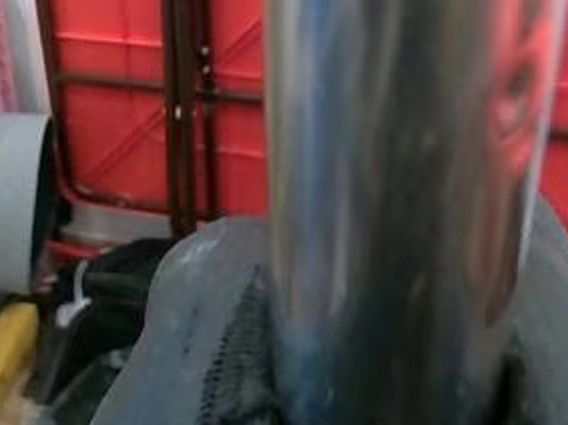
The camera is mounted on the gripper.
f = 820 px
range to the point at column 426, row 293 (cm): 6.4
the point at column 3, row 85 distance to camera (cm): 123.2
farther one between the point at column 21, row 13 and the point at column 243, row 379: point at column 21, row 13
